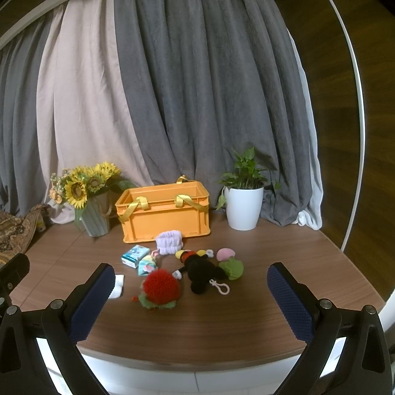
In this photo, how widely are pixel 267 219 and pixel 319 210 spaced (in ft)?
0.678

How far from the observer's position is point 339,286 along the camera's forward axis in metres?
0.322

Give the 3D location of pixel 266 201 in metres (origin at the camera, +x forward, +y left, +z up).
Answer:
(0.711, -0.272, -0.013)

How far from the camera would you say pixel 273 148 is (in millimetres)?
611

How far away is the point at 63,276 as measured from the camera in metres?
0.404

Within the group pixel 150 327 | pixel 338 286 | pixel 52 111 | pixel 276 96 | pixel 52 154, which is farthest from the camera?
pixel 52 154

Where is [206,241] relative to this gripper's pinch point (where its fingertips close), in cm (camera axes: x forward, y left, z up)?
(45.7, -3.2, -9.5)

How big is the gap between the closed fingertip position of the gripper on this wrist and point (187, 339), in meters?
0.249

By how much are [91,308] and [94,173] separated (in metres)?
0.578

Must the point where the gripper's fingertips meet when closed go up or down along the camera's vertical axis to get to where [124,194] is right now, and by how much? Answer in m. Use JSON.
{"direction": "up", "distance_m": 0.056}

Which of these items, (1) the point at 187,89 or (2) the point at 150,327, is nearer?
(2) the point at 150,327

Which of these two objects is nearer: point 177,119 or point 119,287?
point 119,287

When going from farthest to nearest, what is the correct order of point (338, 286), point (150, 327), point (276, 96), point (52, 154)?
point (52, 154), point (276, 96), point (338, 286), point (150, 327)

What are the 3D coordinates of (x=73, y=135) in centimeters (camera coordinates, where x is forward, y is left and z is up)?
(62.1, 50.7, 26.5)

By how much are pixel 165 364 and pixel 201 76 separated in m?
0.777

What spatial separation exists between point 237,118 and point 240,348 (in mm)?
679

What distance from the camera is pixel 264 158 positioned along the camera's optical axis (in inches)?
25.28

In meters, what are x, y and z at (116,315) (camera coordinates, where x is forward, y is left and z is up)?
(0.311, 0.169, -0.245)

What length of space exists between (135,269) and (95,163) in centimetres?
48.8

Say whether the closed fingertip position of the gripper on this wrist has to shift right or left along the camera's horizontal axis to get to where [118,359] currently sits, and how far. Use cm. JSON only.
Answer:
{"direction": "left", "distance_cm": 13.4}

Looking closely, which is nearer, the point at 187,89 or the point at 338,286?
the point at 338,286

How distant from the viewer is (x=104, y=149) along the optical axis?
687mm

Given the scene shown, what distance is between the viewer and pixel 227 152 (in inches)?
29.92

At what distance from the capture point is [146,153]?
0.756m

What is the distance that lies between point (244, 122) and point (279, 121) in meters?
0.128

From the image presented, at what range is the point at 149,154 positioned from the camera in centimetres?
71.6

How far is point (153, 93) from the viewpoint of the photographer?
0.589m
